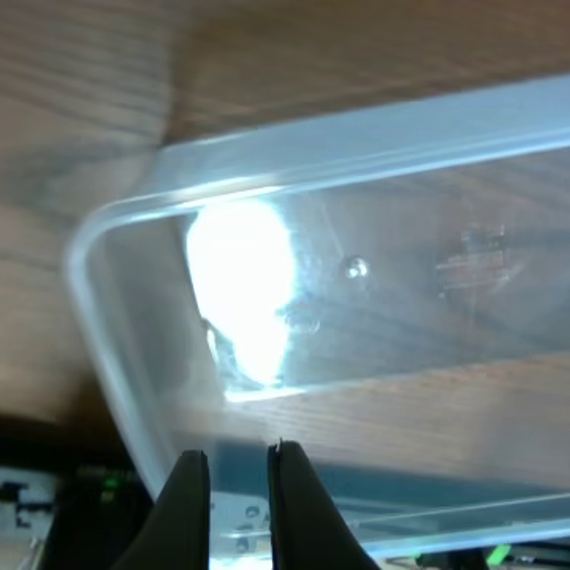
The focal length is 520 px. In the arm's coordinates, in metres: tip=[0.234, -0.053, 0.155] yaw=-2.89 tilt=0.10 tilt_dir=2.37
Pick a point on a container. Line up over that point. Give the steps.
Container: at (425, 285)
Spot straight below the gripper: (244, 181)
Error right in the image ≈ 0.097 m
Error up in the image ≈ -0.062 m
Image right, in the arm's axes = (cos(yaw), sin(yaw)) = (cos(-2.89), sin(-2.89)) = (-0.969, -0.249)
Image up, in the arm's axes = (-sin(yaw), cos(yaw)) = (0.249, -0.969)
Move = error right × image right + error up × image up = 0.097 × (-0.969, -0.249) + (-0.062) × (0.249, -0.969) = (-0.109, 0.036) m
Target = tip + move = (0.234, -0.053) + (-0.109, 0.036) = (0.125, -0.017) m
Length of the move = √((-0.109)² + 0.036²) = 0.115 m
Lined up already (within 0.02 m)? 0.115 ≥ 0.02, so no
